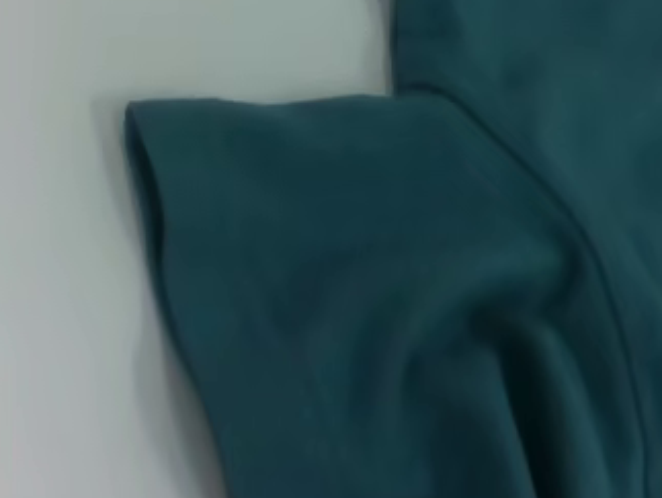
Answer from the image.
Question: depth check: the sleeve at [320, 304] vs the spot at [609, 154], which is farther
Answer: The spot at [609, 154]

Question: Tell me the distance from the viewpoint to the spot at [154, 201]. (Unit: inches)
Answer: 9.4 inches

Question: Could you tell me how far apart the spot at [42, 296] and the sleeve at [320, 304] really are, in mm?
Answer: 57 millimeters

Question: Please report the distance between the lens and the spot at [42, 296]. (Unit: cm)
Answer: 21.5 centimeters

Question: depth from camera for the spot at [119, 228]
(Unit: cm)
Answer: 23.1 centimeters

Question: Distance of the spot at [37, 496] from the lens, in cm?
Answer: 19.7 centimeters

